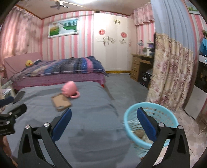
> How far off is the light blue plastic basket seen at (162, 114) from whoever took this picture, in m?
0.296 m
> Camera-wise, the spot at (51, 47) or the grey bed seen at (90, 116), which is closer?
the grey bed seen at (90, 116)
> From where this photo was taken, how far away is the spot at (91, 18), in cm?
228.6 cm
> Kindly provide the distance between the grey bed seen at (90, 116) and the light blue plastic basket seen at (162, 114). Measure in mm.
347 mm
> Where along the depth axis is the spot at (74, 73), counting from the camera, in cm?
111.2 cm
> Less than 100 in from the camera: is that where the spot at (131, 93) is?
yes
